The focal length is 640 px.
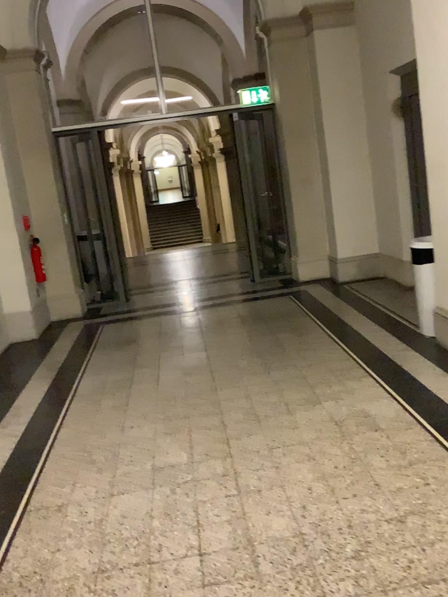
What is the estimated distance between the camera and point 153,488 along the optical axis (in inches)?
122

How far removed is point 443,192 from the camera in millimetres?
4191

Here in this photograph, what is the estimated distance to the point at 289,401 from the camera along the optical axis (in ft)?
13.0

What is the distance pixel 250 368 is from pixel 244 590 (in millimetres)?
2440

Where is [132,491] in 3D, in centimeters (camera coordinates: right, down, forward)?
(-43, 91, 309)

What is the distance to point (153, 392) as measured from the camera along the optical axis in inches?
175

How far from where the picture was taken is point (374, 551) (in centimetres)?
240

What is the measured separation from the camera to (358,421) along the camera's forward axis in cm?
352

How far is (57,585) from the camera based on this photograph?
8.13 feet

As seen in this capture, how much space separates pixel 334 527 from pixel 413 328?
2.66 m

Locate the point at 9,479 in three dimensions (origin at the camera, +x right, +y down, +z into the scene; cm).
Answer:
(-112, 94, 341)

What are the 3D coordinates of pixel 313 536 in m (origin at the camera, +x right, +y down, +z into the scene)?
(0.35, 0.92, 2.55)

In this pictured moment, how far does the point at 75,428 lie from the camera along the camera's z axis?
3970 millimetres

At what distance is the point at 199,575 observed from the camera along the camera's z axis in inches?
95.3
